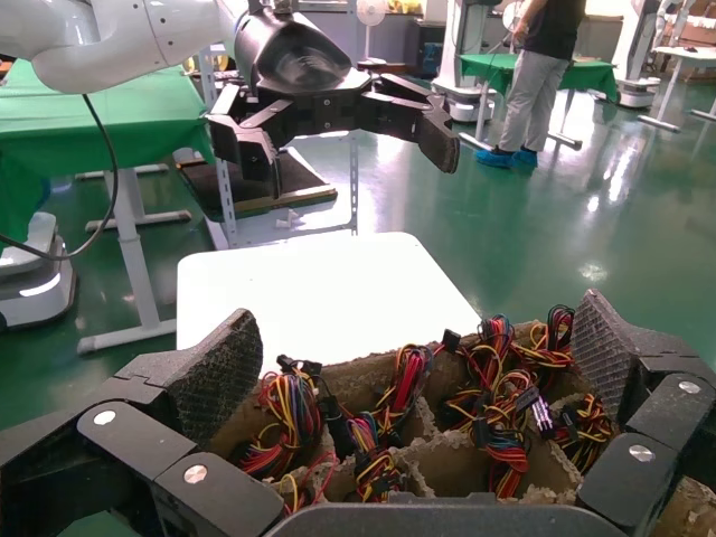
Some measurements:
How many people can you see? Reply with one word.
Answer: One
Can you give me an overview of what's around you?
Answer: I'm in an indoor workspace with a shiny green floor, tables covered in green cloth and a white tabletop ahead of me. Bundles of multicoloured wires sit in a divided, worn brown container near my fingers, and another robotic arm with a black gripper is at the top. Further back, someone in grey trousers and blue shoe covers is standing by a table.
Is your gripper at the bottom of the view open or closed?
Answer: Open, fingers wide apart
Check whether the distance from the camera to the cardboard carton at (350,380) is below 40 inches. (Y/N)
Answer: Y
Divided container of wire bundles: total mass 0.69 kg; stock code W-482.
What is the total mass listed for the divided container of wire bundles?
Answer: 0.69 kg
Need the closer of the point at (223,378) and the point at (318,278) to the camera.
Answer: the point at (223,378)
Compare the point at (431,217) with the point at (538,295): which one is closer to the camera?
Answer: the point at (538,295)
